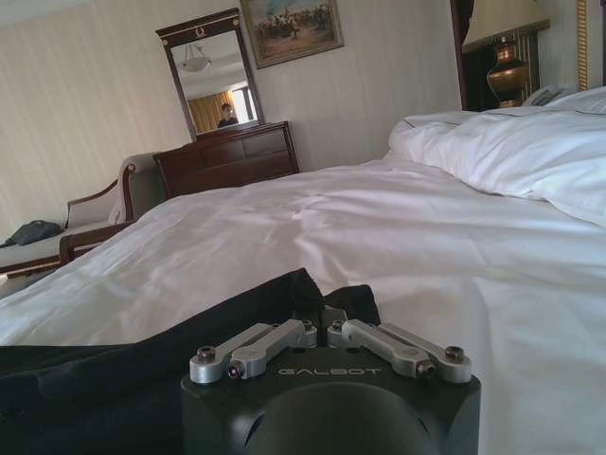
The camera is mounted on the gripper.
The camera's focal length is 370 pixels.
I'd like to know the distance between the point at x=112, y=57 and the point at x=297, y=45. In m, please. 1.68 m.
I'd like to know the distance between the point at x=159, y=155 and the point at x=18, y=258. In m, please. 1.47 m.
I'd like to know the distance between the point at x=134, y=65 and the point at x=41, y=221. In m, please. 1.71 m.
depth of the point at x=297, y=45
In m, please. 3.25 m.
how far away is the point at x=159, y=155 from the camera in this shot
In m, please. 3.08 m.
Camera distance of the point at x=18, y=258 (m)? 3.09 m.
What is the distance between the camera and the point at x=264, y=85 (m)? 3.36 m.
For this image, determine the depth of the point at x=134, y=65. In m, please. 3.34 m.
